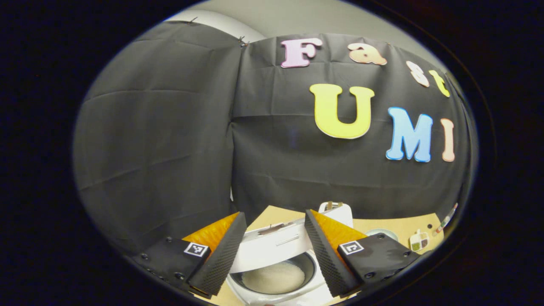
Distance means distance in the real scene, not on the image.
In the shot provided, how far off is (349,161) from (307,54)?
2.546 ft

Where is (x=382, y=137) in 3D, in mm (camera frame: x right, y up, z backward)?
(547, 97, -507)

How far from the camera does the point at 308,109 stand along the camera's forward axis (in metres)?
0.657

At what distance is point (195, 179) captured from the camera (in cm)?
69.7

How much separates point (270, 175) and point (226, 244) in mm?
721

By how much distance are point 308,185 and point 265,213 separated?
30.1 cm

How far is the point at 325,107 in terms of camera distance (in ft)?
2.019

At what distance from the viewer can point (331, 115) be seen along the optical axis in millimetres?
609

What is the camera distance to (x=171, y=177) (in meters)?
0.564

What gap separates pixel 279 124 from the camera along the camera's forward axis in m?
0.739

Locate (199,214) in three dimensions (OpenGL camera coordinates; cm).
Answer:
(-47.0, -44.3, -71.0)

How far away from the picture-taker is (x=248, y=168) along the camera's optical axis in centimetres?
86.7

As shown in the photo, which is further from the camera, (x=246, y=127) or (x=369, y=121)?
(x=246, y=127)

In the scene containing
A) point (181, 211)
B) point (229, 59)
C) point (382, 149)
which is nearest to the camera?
point (382, 149)

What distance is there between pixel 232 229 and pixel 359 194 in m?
0.719

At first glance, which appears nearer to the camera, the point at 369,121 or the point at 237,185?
the point at 369,121

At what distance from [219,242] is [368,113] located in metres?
0.746

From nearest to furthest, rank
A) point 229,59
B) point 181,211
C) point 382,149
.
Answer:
point 382,149
point 181,211
point 229,59

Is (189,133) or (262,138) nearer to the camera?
(189,133)

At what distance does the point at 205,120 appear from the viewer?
715 millimetres

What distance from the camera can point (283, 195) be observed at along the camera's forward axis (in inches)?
30.82

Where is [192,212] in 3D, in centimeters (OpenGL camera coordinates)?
(-49.6, -41.3, -66.6)

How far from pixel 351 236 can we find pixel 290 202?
74.4 centimetres
